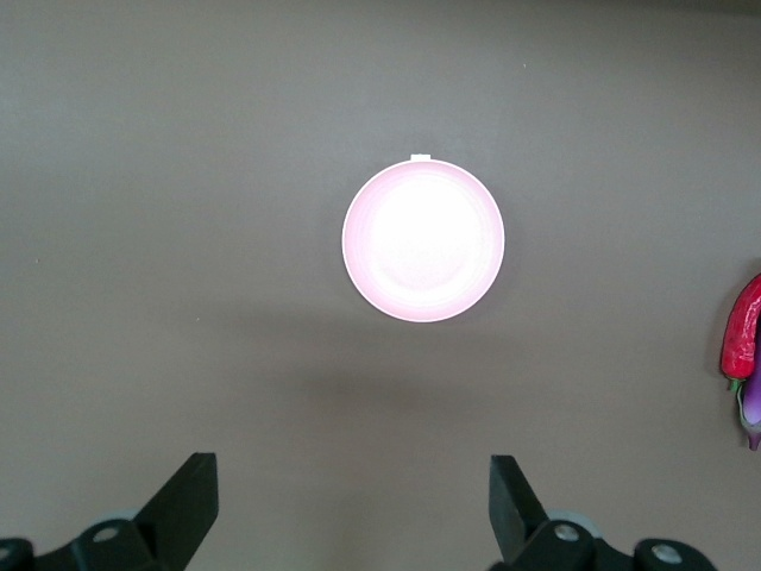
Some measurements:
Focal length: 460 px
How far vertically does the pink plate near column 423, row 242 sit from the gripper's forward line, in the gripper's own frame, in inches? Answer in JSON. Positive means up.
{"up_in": 3.4}
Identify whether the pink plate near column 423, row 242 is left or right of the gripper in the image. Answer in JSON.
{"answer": "right"}
